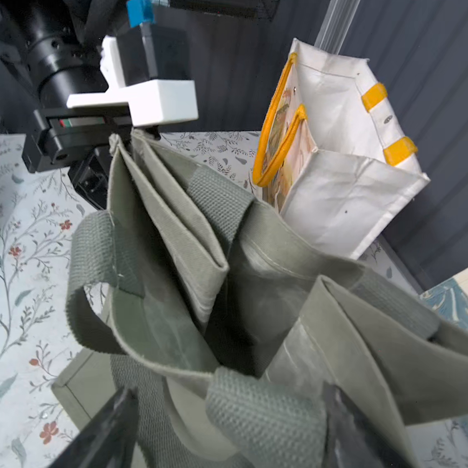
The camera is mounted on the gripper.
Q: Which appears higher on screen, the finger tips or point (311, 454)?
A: the finger tips
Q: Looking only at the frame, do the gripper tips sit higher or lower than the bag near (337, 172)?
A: lower
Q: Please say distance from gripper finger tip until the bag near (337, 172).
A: approximately 30 centimeters
